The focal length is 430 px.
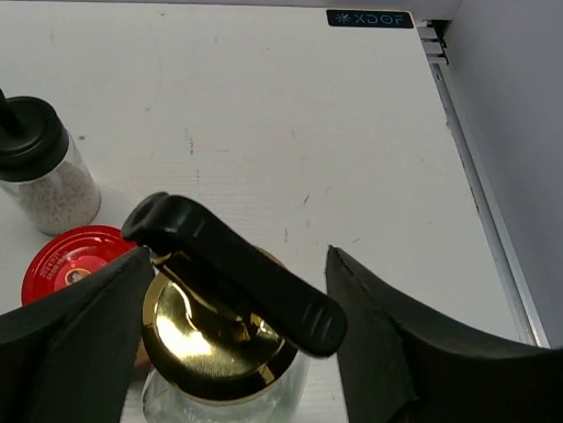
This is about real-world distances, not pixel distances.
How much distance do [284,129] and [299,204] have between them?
92 millimetres

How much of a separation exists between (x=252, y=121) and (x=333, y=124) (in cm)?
8.5

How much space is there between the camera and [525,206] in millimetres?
443

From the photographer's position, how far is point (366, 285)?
0.108 metres

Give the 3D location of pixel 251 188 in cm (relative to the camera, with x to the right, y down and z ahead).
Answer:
(-2.9, -2.2, 41.1)

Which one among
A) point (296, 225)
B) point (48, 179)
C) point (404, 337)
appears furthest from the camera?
point (296, 225)

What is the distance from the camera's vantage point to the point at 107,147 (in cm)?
41.8

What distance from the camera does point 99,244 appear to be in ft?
0.745

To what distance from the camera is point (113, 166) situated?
16.10 inches

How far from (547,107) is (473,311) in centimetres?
20.8

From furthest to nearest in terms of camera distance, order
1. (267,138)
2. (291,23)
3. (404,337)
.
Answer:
1. (291,23)
2. (267,138)
3. (404,337)

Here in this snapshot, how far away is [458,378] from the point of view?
0.055m

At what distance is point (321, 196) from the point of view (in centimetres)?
41.5

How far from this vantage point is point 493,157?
1.612 feet

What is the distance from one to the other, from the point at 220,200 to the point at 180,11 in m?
0.280

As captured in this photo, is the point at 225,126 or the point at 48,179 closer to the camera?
the point at 48,179

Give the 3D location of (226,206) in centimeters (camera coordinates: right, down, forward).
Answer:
(-5.1, -0.5, 39.9)

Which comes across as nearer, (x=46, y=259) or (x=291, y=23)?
(x=46, y=259)

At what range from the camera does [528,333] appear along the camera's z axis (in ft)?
1.274

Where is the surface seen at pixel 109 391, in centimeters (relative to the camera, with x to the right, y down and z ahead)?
(-4.3, 4.5, 10.5)

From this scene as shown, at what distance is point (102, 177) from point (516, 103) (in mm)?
426

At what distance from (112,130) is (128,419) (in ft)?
0.895

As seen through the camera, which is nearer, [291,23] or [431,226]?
[431,226]
